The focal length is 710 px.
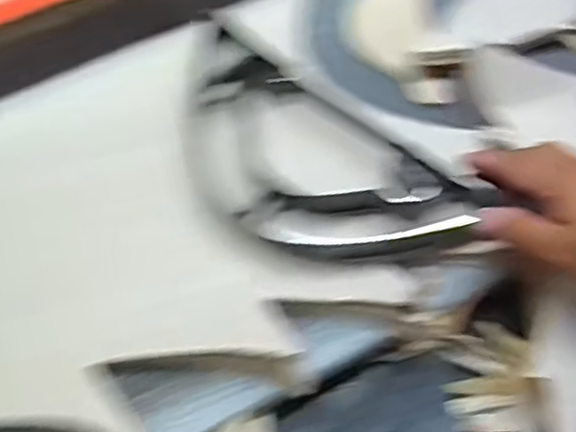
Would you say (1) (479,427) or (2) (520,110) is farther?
(2) (520,110)

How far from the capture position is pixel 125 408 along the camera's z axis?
1.496ft

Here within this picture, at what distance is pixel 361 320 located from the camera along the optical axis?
47.1 centimetres

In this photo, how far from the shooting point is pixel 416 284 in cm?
46.3

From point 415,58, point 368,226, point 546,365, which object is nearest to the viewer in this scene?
point 546,365

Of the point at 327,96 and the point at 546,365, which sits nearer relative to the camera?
the point at 546,365

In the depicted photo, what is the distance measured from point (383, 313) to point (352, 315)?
0.02 metres

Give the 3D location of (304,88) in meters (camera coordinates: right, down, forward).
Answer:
(0.013, -0.096, 0.530)

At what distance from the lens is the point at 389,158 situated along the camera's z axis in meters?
0.50

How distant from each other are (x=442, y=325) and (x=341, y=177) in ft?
0.40

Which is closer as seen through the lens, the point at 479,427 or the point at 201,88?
the point at 479,427

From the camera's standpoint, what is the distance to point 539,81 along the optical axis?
523mm

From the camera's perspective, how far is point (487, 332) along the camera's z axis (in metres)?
0.51

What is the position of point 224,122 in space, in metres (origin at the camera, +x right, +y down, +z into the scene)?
(-0.047, -0.070, 0.533)

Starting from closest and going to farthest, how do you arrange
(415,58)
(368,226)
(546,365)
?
(546,365) → (368,226) → (415,58)

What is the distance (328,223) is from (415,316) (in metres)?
0.09

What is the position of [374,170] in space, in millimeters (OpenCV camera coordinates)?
(61, -32, 495)

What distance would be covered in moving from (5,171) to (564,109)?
1.423ft

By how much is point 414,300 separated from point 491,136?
5.76 inches

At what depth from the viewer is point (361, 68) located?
22.38 inches

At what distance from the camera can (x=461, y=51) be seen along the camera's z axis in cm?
53.6

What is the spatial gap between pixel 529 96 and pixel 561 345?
7.43 inches

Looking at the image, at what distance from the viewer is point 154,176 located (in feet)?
1.80
